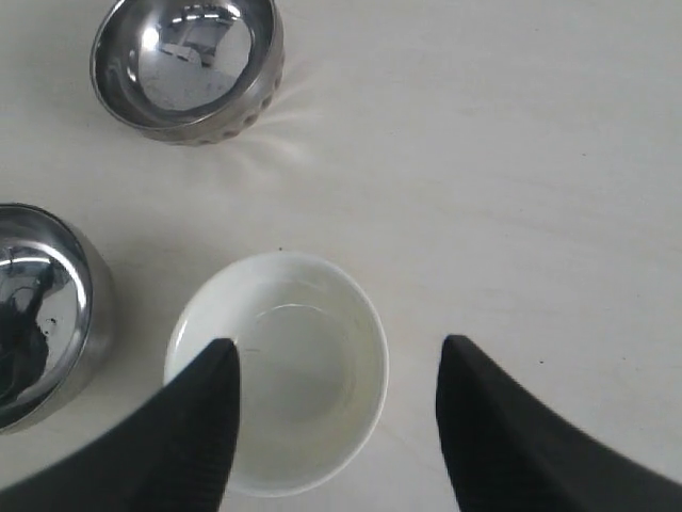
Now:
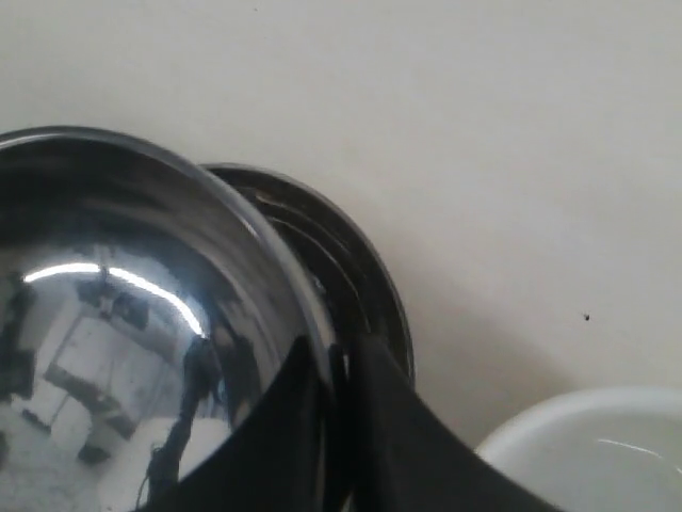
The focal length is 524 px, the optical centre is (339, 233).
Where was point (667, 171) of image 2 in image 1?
[306, 163]
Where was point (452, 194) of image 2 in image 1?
[200, 201]
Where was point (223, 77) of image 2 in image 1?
[67, 166]
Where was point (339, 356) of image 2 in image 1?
on the gripper
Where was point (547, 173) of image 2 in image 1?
[247, 178]
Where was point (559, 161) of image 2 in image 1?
[253, 170]
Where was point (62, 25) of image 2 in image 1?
out of view
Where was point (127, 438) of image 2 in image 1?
out of view
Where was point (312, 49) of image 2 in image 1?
[117, 139]
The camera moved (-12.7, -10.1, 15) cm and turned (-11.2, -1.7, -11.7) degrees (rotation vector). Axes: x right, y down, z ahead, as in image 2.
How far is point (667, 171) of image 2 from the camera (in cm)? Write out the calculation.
Same point in image 1: (306, 163)
Lens distortion: small
Without the rotation = (306, 163) rotated by (11.2, 1.7, 11.7) degrees = (347, 51)
Shift in x = 347 - 667 = -320 px
Pixels from centre = 347 - 339 = 8 px
Depth = (focal length * move right - pixels from centre * move ahead) / shift = (524 * (-12.7) - 8 * 15) / (-320) = (-6654.8 - 120) / (-320) = -6774.8 / (-320) = 21.2 cm
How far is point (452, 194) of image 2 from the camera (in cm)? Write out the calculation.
Same point in image 1: (200, 201)
Lens distortion: small
Without the rotation = (200, 201) rotated by (11.2, 1.7, 11.7) degrees = (232, 70)
Shift in x = 232 - 452 = -220 px
Pixels from centre = 232 - 339 = -107 px
Depth = (focal length * move right - pixels from centre * move ahead) / shift = (524 * (-12.7) - (-107) * 15) / (-220) = (-6654.8 - (-1605)) / (-220) = -5049.8 / (-220) = 23.0 cm
